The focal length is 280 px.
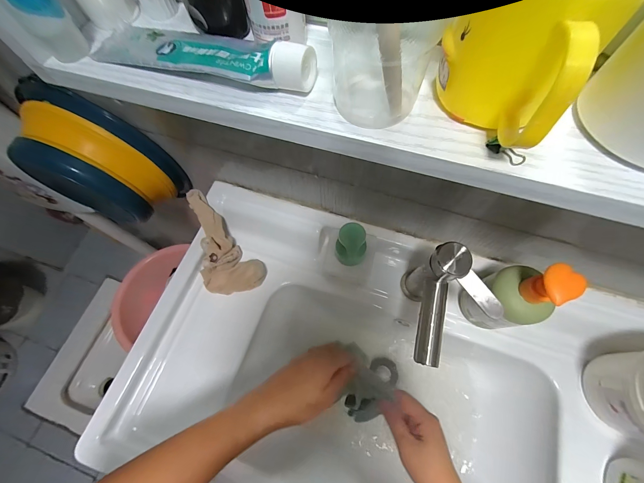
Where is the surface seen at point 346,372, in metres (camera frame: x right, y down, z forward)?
(0.029, 0.155, 0.337)

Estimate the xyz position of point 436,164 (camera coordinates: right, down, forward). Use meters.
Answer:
(0.068, -0.045, 0.168)

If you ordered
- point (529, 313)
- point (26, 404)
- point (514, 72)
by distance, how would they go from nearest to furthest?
point (514, 72) < point (529, 313) < point (26, 404)

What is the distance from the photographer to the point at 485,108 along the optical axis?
15.0 cm

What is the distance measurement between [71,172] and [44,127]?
0.070 meters

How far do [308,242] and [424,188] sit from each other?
0.221 metres

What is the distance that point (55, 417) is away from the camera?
3.965 feet

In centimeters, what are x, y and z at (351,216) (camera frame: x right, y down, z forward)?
(4.9, -4.2, 47.9)

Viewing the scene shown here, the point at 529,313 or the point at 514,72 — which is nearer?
the point at 514,72

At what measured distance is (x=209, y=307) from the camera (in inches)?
19.55

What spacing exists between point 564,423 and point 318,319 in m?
0.399

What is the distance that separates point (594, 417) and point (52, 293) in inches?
74.83

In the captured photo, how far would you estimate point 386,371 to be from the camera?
556mm

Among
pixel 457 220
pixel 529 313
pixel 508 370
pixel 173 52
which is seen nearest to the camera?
pixel 173 52

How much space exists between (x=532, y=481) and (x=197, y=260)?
2.016ft

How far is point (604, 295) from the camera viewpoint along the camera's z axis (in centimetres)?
42.2

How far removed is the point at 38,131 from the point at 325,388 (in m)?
0.553

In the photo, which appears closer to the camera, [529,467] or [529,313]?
[529,313]

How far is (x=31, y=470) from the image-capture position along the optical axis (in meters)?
1.193

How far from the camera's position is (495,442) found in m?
0.459

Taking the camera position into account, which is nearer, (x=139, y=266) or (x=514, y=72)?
(x=514, y=72)

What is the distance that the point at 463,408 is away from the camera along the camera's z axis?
506 millimetres

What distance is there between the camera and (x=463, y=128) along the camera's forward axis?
17.0cm
